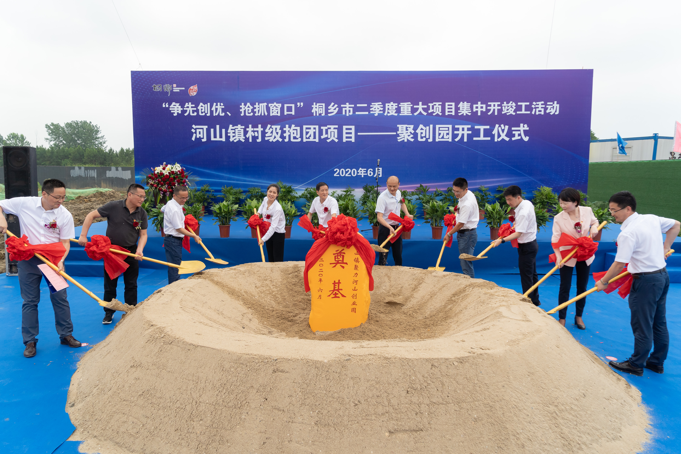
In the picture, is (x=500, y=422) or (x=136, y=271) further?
(x=136, y=271)

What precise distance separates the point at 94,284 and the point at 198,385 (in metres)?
4.03

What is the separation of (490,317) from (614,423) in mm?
848

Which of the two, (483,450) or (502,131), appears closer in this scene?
(483,450)

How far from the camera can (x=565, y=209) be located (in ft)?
11.6

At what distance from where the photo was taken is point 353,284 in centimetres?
304

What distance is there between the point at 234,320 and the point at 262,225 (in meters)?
1.73

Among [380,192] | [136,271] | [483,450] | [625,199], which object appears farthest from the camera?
[380,192]

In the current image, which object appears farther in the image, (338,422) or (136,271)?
(136,271)

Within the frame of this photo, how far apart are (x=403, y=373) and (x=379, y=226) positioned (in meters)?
3.42

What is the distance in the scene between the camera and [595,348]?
3.23m

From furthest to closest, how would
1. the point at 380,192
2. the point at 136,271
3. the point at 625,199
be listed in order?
the point at 380,192, the point at 136,271, the point at 625,199

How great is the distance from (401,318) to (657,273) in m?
1.87

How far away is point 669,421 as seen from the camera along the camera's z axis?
2217 millimetres

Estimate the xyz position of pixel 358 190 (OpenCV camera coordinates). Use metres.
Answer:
(0.36, -0.72, 7.75)

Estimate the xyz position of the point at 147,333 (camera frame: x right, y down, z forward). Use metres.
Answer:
(-1.16, 0.64, 2.32)

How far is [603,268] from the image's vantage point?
564 cm

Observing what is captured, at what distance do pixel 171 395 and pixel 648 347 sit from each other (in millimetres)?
3101

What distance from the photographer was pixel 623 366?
281 centimetres

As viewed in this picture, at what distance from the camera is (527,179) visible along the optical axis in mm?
7641

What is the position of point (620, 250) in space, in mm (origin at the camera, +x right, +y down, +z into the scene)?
(1932, 159, 2658)

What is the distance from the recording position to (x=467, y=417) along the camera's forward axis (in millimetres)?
1835

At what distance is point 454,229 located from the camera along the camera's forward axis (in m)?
4.32
